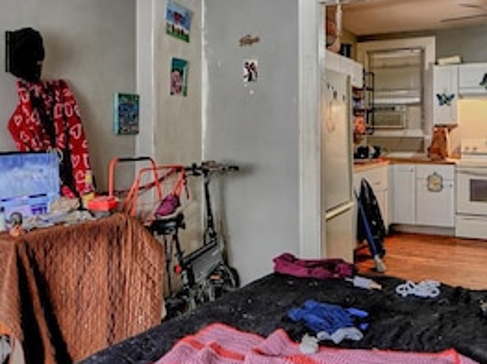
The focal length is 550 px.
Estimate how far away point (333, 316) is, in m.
1.958
